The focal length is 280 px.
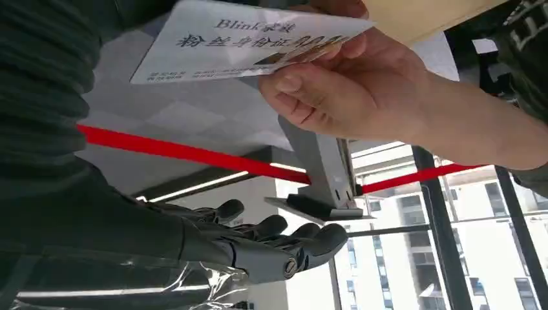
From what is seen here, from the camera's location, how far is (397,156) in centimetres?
363.3

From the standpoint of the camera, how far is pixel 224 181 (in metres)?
3.949

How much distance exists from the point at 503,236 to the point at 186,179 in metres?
4.074

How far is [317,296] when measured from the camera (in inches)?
131.98

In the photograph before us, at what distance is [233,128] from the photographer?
2790 millimetres

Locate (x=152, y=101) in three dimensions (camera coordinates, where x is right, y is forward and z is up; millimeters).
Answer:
(-946, 2153, 428)

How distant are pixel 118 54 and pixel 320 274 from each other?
3212 millimetres

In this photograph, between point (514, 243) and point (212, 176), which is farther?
point (212, 176)

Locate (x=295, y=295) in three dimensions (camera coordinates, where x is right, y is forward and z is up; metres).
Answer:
(0.226, 3.069, -1.529)

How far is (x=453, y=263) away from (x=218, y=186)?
2.966 meters

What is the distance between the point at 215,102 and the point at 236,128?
0.558m

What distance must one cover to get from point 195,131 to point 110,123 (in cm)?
74.1

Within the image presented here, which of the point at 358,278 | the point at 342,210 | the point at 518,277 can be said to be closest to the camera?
the point at 342,210

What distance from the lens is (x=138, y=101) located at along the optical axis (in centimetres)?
212.5

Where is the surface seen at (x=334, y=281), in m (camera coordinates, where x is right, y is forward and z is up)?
(0.784, 3.646, -1.630)

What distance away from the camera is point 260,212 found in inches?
138.75

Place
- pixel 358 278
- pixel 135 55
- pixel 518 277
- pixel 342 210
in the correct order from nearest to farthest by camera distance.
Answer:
pixel 342 210, pixel 135 55, pixel 518 277, pixel 358 278

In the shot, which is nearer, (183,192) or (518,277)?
(518,277)

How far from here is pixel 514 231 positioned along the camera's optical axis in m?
2.686

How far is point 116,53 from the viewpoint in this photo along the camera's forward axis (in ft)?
5.354

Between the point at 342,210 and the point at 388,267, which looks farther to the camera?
the point at 388,267

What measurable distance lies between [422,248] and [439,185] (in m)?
0.763

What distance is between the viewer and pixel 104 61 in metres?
1.679
